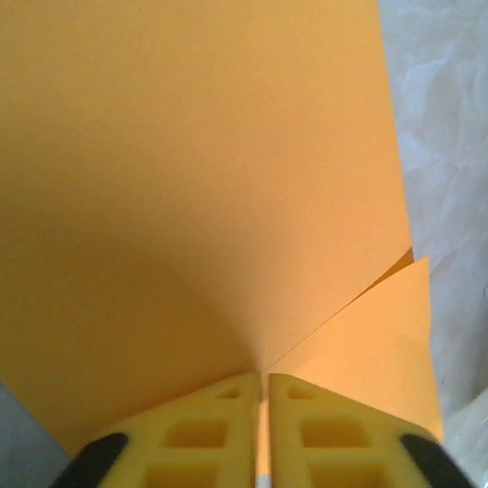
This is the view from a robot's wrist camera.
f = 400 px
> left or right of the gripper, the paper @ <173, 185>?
Left
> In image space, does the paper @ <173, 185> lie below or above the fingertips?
Above
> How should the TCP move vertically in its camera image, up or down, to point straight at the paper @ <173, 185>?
Up
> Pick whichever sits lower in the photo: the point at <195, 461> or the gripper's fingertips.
The point at <195, 461>
